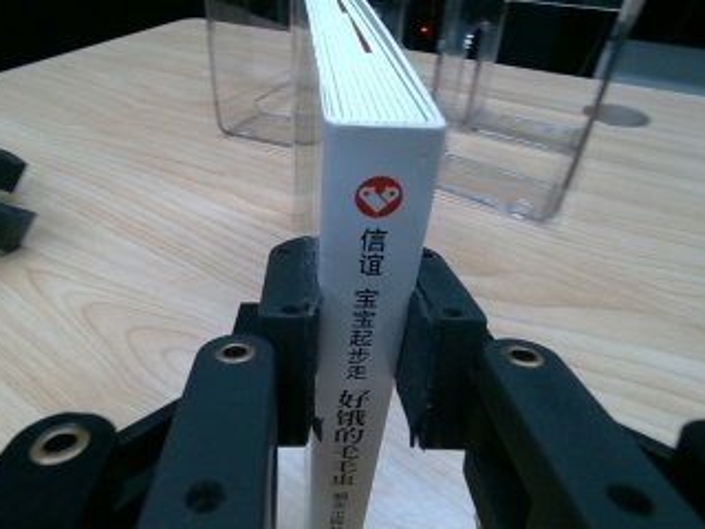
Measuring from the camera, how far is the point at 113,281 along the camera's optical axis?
22.5cm

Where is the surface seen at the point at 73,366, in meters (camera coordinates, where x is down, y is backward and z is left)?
(0.042, -0.184, 0.113)

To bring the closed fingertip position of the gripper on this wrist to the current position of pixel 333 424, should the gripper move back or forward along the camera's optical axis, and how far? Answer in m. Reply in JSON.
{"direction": "back", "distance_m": 0.018}

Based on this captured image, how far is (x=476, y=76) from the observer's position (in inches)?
14.05

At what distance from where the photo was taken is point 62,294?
8.50 inches

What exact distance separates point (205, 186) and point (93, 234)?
0.075 m

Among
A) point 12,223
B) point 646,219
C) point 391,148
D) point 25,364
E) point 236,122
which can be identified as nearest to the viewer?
point 391,148

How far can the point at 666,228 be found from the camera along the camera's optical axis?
0.280 metres

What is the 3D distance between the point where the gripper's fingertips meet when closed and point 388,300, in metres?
0.033

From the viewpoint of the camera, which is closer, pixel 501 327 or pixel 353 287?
pixel 353 287

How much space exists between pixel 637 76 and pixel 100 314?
183.0cm

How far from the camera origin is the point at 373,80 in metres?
0.075

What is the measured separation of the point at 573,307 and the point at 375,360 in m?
0.168

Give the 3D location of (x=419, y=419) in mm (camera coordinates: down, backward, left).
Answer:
(26, -82, -11)

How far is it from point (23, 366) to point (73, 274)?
2.27 inches

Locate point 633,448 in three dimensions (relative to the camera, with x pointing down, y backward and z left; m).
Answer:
(0.021, -0.057, -0.032)

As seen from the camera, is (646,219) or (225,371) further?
(646,219)

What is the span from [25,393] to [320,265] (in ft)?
0.535

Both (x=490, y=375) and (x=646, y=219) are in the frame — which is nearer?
(x=490, y=375)

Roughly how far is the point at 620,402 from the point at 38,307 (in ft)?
0.811

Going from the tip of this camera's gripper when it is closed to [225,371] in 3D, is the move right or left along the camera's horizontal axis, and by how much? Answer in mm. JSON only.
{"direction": "left", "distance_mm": 17}

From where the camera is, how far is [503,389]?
6.7 centimetres

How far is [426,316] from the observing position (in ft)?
0.252

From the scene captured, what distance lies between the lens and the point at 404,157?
0.066 meters

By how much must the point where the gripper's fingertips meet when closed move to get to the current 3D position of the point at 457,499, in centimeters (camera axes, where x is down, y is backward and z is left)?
(6.8, -4.2, -3.4)

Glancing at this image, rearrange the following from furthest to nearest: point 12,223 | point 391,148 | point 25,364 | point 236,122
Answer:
point 236,122, point 12,223, point 25,364, point 391,148

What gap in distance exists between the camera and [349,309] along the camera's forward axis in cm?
8.1
